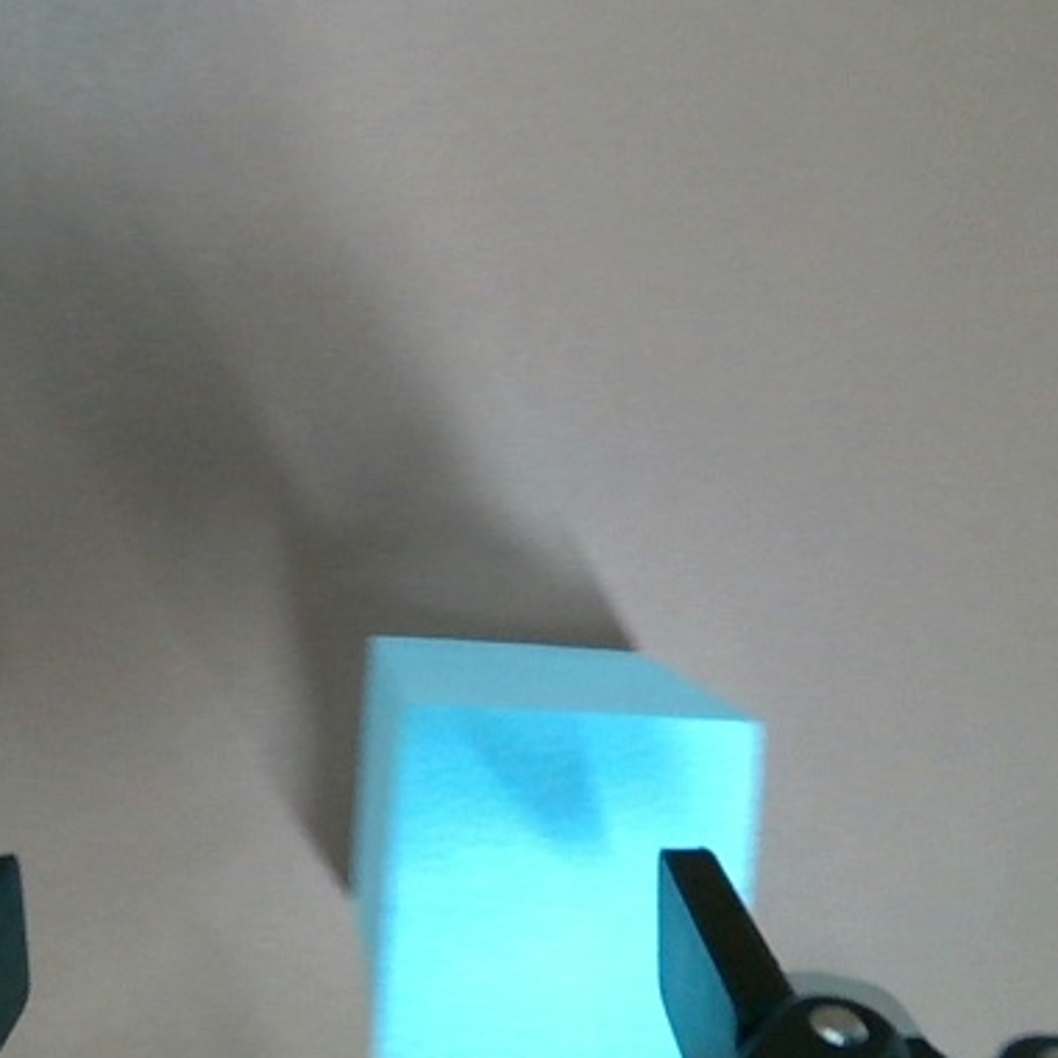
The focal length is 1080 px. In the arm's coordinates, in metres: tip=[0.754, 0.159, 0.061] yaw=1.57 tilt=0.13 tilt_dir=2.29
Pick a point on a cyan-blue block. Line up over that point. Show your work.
Cyan-blue block: pixel (530, 775)
Spot straight below the gripper: (332, 746)
Offset right in the image ≈ 0.030 m
Offset up in the image ≈ 0.012 m, ignoring height (the point only appears below the landing spot because of the viewpoint)
Image right, in the arm's axes = (cos(yaw), sin(yaw)) = (cos(1.57), sin(1.57)) = (0.001, 1.000)
Image up, in the arm's axes = (-sin(yaw), cos(yaw)) = (-1.000, 0.001)
Move = offset right × image right + offset up × image up = 0.030 × (0.001, 1.000) + 0.012 × (-1.000, 0.001) = (-0.012, 0.030) m
New position = tip + move = (0.754, 0.159) + (-0.012, 0.030) = (0.742, 0.189) m
Length of the move = √((-0.012)² + 0.030²) = 0.032 m
Already lined up (within 0.02 m)? 0.032 ≥ 0.02, so no
